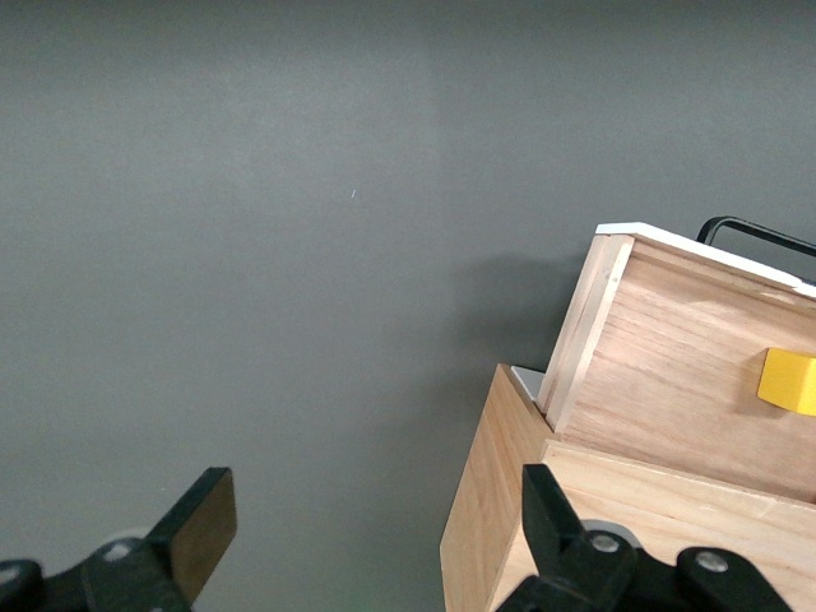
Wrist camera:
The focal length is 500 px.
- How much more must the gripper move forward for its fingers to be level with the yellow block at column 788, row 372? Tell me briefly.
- 11 in or so.
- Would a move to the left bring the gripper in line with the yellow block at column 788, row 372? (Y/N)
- N
